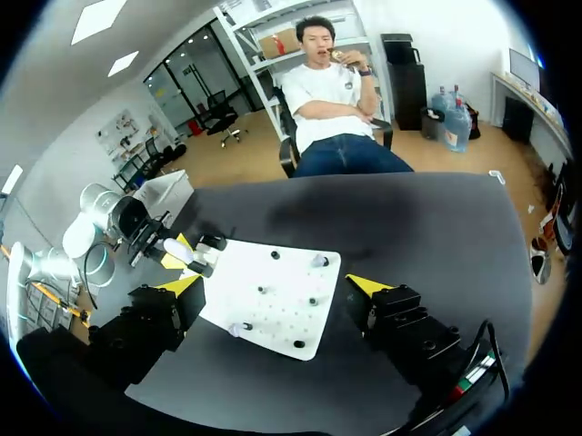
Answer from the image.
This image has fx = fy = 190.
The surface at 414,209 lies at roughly 0.265 metres from the camera.
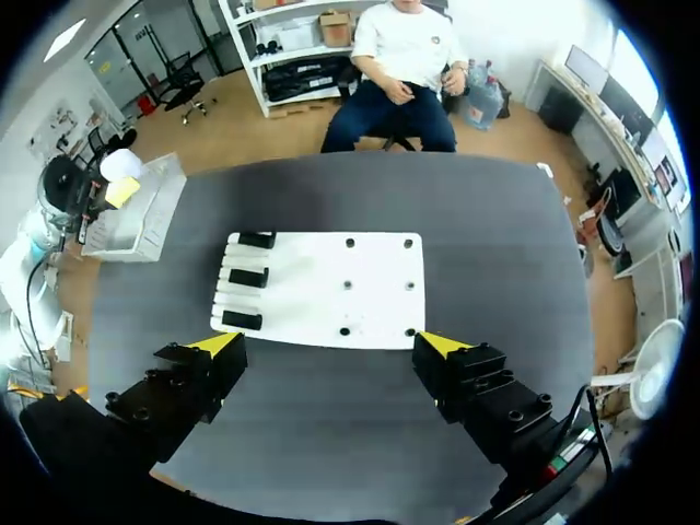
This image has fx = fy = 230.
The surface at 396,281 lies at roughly 0.295 metres from the camera.
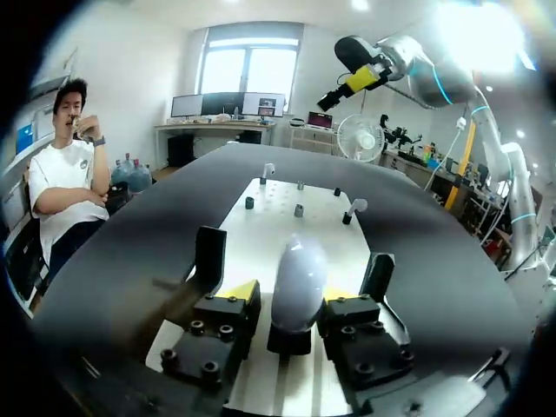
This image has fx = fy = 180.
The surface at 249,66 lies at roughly 2.137 metres from the camera.
